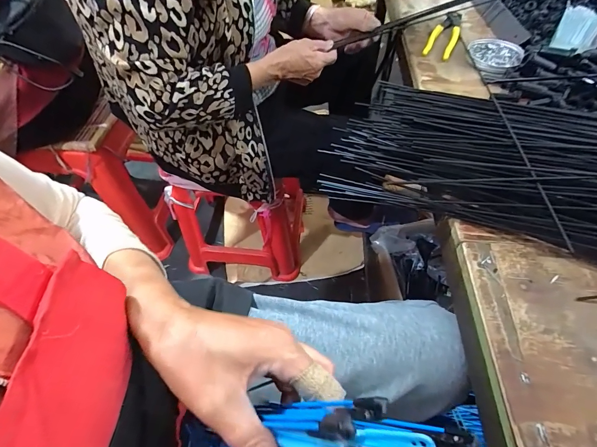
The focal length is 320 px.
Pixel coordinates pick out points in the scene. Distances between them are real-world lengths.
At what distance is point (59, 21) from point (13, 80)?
17.7 centimetres

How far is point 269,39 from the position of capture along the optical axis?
0.745m

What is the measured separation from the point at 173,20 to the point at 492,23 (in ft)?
1.932

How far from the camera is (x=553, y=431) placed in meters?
0.244

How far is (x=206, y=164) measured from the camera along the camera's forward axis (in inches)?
26.31

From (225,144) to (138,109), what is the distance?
0.163m

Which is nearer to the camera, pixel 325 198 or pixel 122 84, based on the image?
pixel 122 84

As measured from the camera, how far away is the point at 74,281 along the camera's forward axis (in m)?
0.187

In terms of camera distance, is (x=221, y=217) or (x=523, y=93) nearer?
(x=523, y=93)

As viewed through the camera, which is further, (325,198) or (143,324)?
(325,198)

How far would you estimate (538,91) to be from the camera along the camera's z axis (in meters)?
0.471

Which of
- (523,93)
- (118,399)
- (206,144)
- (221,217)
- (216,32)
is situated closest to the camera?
(118,399)

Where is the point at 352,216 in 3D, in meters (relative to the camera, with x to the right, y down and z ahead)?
(0.156, -0.022, 0.942)

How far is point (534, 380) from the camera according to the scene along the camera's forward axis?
265 mm

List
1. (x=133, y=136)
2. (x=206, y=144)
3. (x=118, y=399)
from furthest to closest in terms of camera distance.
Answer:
(x=133, y=136) → (x=206, y=144) → (x=118, y=399)

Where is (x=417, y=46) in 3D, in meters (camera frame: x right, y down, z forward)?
(0.216, -0.321, 0.586)

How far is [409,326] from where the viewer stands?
35.1 centimetres

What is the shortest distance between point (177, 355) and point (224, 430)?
0.051 meters

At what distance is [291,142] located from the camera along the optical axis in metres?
0.677

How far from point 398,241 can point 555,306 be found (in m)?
0.637

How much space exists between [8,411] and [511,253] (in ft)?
1.306

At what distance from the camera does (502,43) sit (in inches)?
21.74

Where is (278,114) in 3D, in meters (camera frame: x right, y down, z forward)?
(-0.044, -0.243, 0.721)
